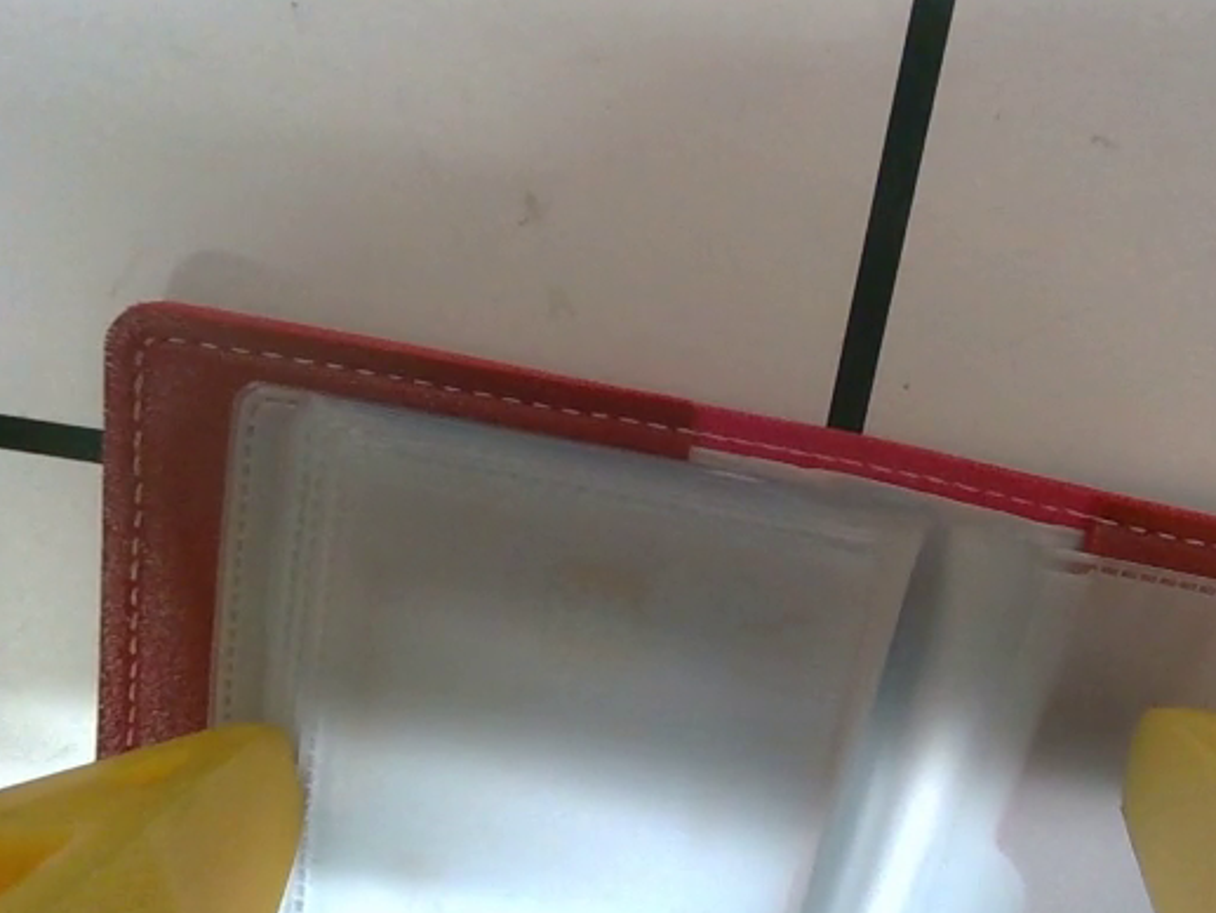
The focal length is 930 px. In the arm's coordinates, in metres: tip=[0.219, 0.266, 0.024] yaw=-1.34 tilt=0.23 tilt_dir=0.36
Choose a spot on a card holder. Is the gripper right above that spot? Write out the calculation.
Card holder: pixel (410, 382)
Where the gripper would land: (709, 746)
Gap right in the picture ≈ -0.030 m
Gap up in the picture ≈ 0.038 m
Picture right, in the arm's axes = (cos(yaw), sin(yaw)) = (cos(-1.34), sin(-1.34)) = (0.229, -0.973)
Picture up, in the arm's axes = (-sin(yaw), cos(yaw)) = (0.973, 0.229)
Move = gap right × picture right + gap up × picture up = -0.030 × (0.229, -0.973) + 0.038 × (0.973, 0.229) = (0.030, 0.038) m
Target = tip + move = (0.219, 0.266) + (0.030, 0.038) = (0.249, 0.304) m
Distance to move = √(0.030² + 0.038²) = 0.048 m
Lined up (within 0.02 m)? 0.048 ≥ 0.02, so no
